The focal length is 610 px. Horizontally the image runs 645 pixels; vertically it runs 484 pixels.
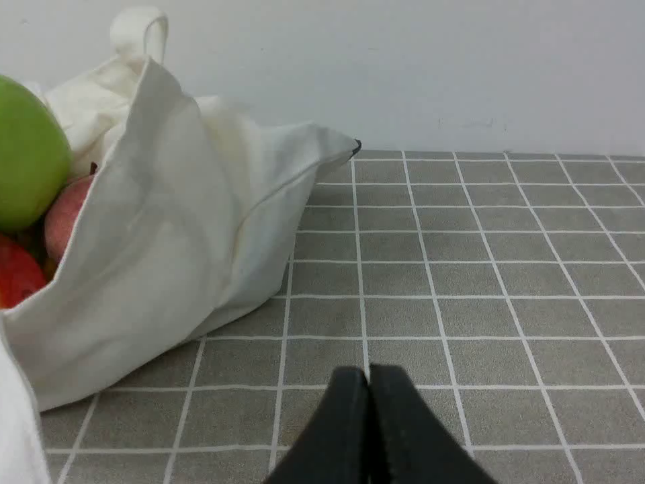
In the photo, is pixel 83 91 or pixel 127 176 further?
pixel 83 91

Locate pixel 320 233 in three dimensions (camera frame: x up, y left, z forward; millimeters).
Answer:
(6, 2, 467)

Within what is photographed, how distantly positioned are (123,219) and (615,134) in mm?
486

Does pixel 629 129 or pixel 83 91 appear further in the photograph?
pixel 629 129

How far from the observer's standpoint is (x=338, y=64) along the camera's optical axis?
53.9cm

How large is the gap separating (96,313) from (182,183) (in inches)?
3.10

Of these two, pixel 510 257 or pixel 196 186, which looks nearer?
pixel 196 186

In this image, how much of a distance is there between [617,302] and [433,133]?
0.801ft

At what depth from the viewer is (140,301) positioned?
0.287 meters

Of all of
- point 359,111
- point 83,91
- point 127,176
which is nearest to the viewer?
point 127,176

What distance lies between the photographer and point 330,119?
57.4 centimetres

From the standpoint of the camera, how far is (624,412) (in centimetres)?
9.8

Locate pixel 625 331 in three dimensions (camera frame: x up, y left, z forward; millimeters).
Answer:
(-57, -192, 382)

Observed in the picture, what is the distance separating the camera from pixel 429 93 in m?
0.553

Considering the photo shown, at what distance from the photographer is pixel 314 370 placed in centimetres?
35.1

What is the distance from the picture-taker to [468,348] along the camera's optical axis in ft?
1.207

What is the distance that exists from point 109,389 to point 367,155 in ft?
1.083

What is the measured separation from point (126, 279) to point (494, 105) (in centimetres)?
40.1

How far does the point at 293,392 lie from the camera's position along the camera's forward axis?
1.105 feet

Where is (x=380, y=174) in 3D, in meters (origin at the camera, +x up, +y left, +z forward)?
(0.061, -0.052, 0.547)

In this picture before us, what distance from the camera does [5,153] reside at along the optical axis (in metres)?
0.291

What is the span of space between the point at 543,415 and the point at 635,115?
14.21 inches

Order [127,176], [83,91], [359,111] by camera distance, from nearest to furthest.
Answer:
[127,176] < [83,91] < [359,111]
